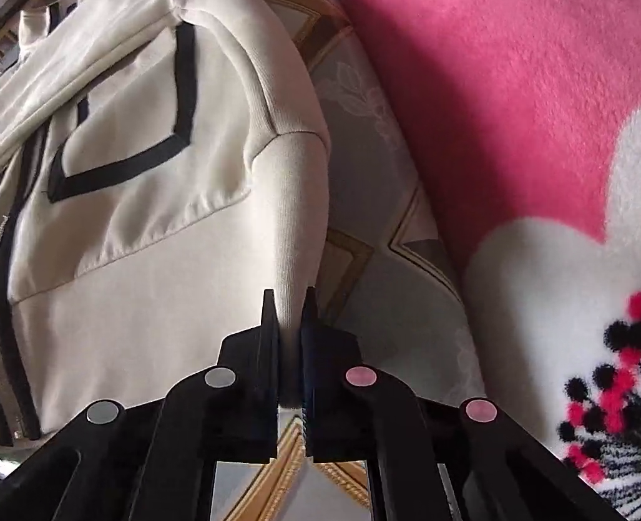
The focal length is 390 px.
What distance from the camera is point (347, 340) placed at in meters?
0.100

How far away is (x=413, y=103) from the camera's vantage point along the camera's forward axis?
0.572 feet

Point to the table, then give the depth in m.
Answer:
(369, 149), 0.158 m

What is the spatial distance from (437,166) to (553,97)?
6.1 centimetres

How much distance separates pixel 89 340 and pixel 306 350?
0.138 metres

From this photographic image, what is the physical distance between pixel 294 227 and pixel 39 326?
175mm

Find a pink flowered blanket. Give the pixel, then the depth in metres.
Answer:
(562, 49), 0.120 metres

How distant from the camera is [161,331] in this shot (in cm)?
16.0

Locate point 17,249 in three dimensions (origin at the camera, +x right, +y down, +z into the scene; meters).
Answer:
(-0.194, 0.000, 0.195)

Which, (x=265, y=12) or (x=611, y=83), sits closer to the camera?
(x=611, y=83)

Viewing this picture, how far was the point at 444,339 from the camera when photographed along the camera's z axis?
13.0 cm

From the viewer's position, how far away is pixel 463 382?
12.3 cm

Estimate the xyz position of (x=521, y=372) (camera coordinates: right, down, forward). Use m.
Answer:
(0.074, 0.043, 0.125)

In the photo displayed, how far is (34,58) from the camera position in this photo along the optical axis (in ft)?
0.944

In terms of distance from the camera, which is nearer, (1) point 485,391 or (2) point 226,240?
(1) point 485,391

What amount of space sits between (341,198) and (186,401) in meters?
0.102

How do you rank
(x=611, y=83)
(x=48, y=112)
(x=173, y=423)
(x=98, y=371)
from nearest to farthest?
(x=173, y=423)
(x=611, y=83)
(x=98, y=371)
(x=48, y=112)

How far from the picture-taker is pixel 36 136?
250 mm

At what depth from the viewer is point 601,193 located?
0.116 m
